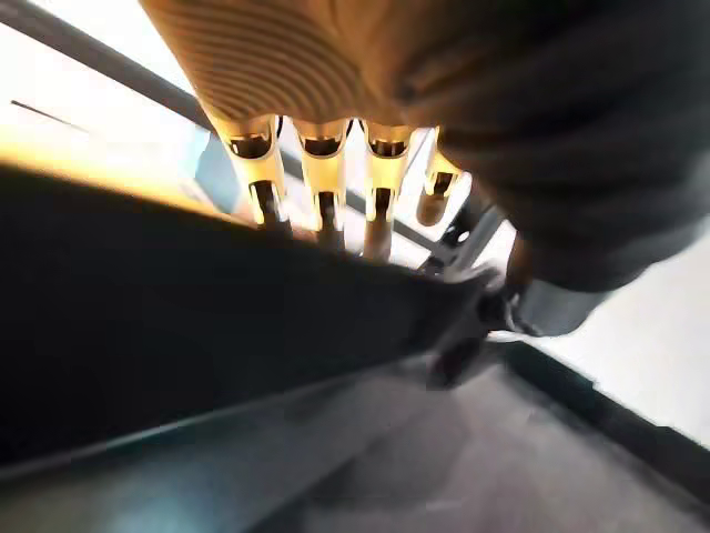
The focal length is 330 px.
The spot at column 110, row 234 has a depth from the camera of 5.2 cm.
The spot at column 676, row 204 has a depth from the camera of 6.7 cm.
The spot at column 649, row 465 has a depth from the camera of 21.3 cm.
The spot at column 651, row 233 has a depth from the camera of 7.4 cm.
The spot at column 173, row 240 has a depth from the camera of 6.0 cm.
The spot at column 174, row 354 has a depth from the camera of 7.5 cm.
